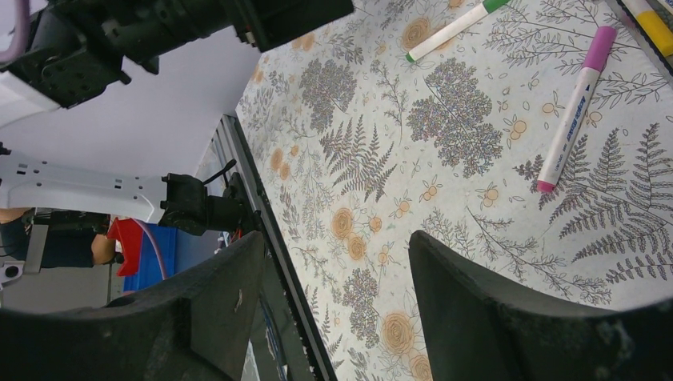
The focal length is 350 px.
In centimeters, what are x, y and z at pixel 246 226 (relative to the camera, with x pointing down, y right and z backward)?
(6.4, -16.3, -62.2)

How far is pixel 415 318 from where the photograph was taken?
12.98 inches

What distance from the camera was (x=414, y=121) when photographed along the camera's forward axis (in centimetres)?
37.5

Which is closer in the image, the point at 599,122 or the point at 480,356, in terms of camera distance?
the point at 480,356

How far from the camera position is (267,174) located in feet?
2.006

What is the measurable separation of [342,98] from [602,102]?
12.12 inches

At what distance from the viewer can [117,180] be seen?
503 mm

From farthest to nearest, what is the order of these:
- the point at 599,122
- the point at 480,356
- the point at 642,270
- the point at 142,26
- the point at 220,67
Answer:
1. the point at 220,67
2. the point at 142,26
3. the point at 599,122
4. the point at 642,270
5. the point at 480,356

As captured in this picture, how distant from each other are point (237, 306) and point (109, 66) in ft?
0.987

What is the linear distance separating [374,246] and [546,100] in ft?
0.705

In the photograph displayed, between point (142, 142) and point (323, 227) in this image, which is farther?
point (142, 142)

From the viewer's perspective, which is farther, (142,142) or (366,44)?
(142,142)

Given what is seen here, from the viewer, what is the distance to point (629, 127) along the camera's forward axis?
0.751ft

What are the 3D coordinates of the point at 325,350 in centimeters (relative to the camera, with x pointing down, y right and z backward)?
(19.6, -1.4, -41.9)

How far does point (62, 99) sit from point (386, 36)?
1.166ft

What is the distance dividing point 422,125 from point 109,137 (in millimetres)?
718

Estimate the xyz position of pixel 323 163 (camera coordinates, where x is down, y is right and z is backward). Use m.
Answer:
(-0.038, -0.018, -0.489)

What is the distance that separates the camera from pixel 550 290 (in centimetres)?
24.7

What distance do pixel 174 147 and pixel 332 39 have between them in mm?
520

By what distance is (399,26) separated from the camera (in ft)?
1.374

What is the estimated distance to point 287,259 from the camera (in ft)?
1.702

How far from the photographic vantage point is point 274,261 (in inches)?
21.29

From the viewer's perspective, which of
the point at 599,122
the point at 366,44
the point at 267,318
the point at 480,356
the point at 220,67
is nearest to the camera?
the point at 480,356
